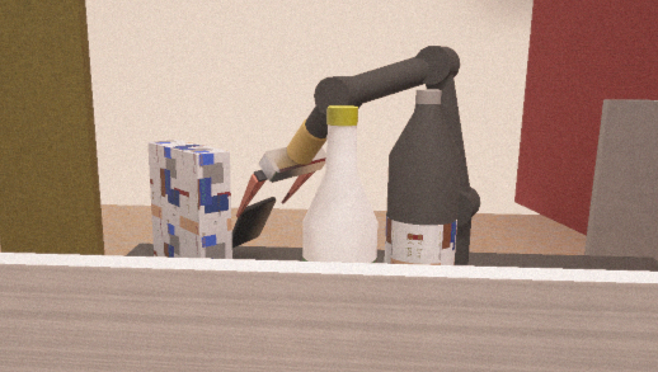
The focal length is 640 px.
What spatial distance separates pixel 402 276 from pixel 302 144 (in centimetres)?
61.2

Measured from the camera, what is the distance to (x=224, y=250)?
39.50 inches

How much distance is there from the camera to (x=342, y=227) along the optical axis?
60.9 cm

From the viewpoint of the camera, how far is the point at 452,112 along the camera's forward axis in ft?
2.984

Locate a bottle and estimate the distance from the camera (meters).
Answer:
(423, 188), 0.753 meters

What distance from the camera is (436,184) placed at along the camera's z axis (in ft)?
2.468

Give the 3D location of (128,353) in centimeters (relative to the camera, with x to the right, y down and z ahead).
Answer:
(-11.5, 9.6, 35.5)

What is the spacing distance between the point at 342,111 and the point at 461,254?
16.19 inches

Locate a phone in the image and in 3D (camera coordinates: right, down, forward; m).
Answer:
(252,221), at (-0.134, 0.062, 1.099)

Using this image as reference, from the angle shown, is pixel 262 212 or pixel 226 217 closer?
pixel 226 217

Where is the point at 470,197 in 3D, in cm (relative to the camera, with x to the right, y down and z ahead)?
(20.2, 1.7, 91.7)

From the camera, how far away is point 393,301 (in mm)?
343

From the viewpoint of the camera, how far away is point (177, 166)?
3.284 feet

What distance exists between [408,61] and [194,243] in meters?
0.422

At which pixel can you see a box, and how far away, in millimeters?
[189,199], 981 millimeters

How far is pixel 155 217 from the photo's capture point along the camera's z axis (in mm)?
1088

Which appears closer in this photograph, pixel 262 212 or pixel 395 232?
pixel 395 232

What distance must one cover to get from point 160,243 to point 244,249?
163mm

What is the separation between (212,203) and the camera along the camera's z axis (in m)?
0.976
